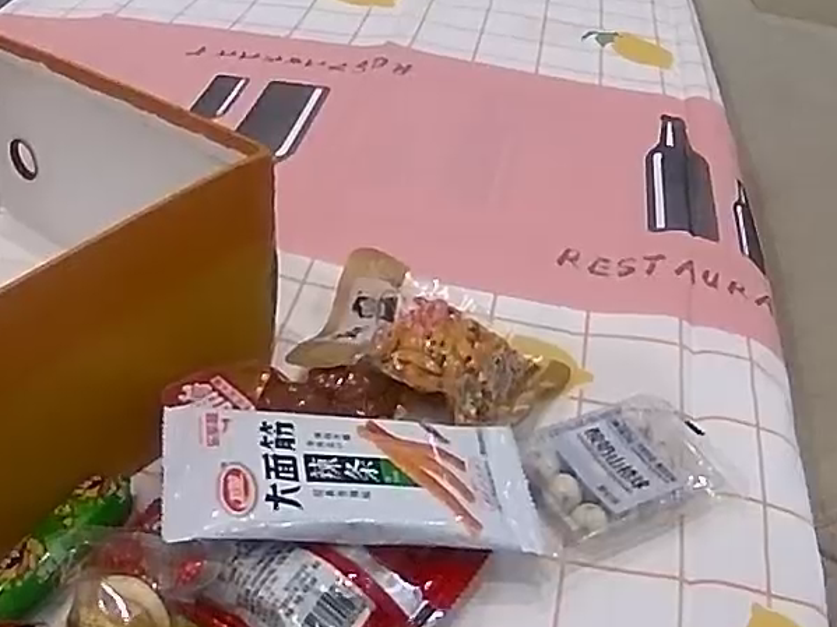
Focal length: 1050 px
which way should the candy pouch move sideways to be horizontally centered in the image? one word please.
left
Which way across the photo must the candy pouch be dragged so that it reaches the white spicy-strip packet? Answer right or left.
left
